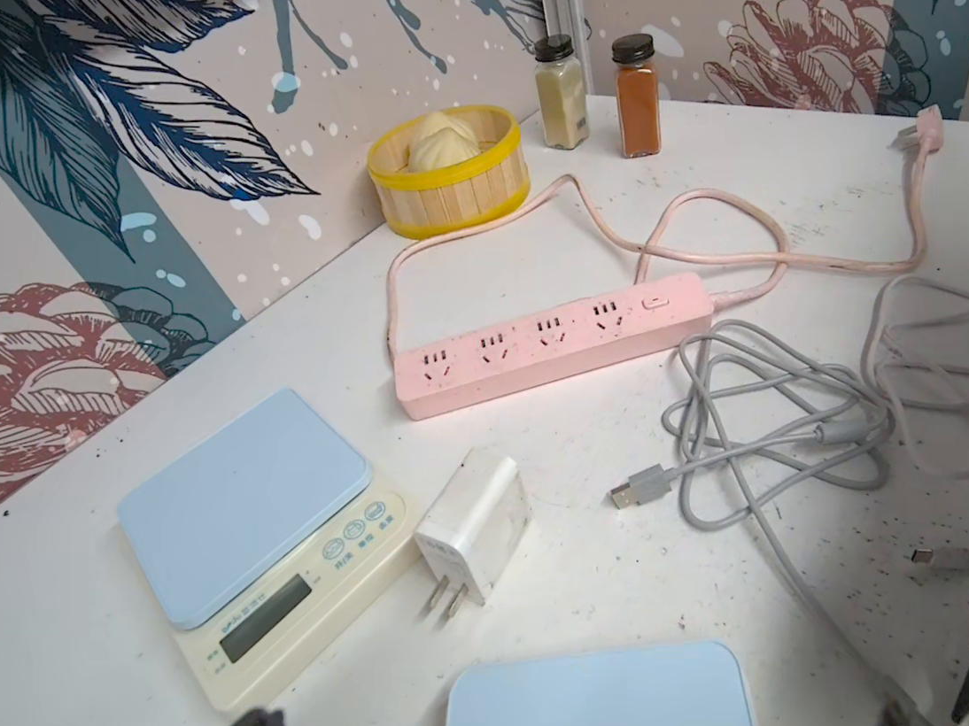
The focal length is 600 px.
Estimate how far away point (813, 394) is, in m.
0.385
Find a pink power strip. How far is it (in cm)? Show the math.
Location: (608, 328)
Endpoints: (396, 390), (710, 299)
Span in pixels = √((710 − 396)² + (390 − 299)²) = 327 px
True span ≈ 22.9 cm
Distance = focal length × true span ÷ span in pixels = 600 × 22.9 ÷ 327 = 42.0 cm
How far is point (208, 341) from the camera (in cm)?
58.8
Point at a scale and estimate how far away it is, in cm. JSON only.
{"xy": [266, 530], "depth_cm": 34.3}
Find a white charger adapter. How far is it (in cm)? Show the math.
Location: (473, 527)
Endpoints: (428, 606), (511, 459)
Span in pixels = √((511 − 428)² + (606 − 459)²) = 169 px
True span ≈ 8.8 cm
Distance = focal length × true span ÷ span in pixels = 600 × 8.8 ÷ 169 = 31.2 cm
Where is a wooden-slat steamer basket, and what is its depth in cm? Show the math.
Location: (431, 202)
Endpoints: (377, 191), (521, 150)
Span in pixels = √((521 − 377)² + (191 − 150)²) = 150 px
True span ≈ 14.9 cm
Distance = focal length × true span ÷ span in pixels = 600 × 14.9 ÷ 150 = 59.6 cm
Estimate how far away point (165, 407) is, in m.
0.498
